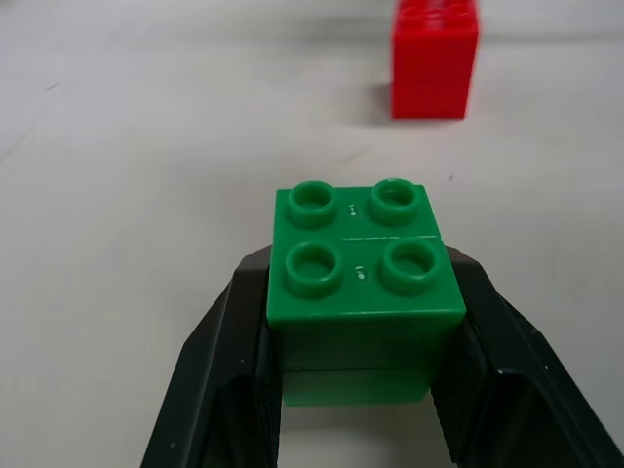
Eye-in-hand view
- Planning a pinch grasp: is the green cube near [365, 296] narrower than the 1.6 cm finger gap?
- no
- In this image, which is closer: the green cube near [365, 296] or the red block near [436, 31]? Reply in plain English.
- In the depth comparison of the green cube near [365, 296] and the red block near [436, 31], the closer one is the green cube.
